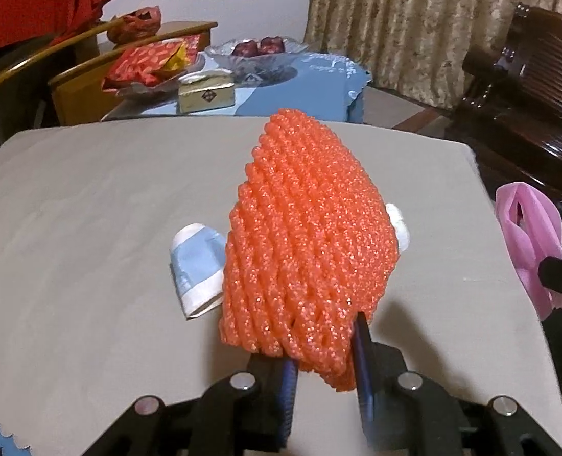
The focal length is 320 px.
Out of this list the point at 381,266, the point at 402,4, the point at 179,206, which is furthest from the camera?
the point at 402,4

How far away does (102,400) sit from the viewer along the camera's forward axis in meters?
0.220

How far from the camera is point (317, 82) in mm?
743

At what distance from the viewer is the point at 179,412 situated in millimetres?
70

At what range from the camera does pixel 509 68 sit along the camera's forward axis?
121.9 cm

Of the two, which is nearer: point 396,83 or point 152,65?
point 152,65

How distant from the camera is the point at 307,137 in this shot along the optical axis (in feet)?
0.518

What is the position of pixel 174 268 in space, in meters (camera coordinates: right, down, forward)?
(-0.105, 0.038, 0.296)

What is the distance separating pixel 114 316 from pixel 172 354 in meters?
0.082

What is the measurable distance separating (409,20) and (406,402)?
2.354 m

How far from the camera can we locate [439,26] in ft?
5.208

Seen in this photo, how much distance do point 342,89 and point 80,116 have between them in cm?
99.9

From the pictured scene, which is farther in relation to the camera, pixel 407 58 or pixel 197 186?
pixel 407 58

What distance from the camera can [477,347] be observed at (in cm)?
24.6

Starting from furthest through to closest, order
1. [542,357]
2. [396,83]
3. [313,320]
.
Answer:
[396,83] → [542,357] → [313,320]

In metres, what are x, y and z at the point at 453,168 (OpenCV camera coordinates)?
(0.285, -0.105, 0.465)

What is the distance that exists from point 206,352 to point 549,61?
1.984 m

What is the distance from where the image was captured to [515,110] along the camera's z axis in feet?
4.043

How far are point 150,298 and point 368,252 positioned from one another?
0.839 ft

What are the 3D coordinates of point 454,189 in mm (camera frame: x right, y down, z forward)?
(260, -62, 423)

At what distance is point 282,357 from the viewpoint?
0.294 ft

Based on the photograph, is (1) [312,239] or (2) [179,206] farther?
(2) [179,206]

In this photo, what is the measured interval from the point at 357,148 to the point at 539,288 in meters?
0.395
